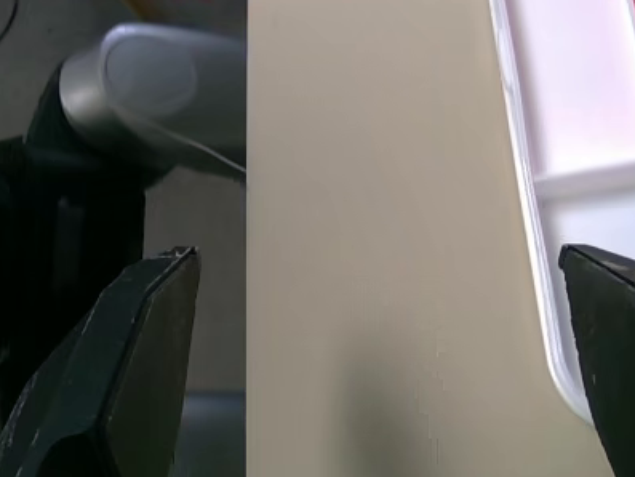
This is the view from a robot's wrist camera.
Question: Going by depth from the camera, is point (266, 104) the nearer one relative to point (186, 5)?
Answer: Yes

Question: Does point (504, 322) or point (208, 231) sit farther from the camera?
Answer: point (208, 231)

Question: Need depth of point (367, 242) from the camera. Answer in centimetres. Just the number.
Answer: 18

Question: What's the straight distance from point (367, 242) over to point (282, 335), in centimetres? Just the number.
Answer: 4

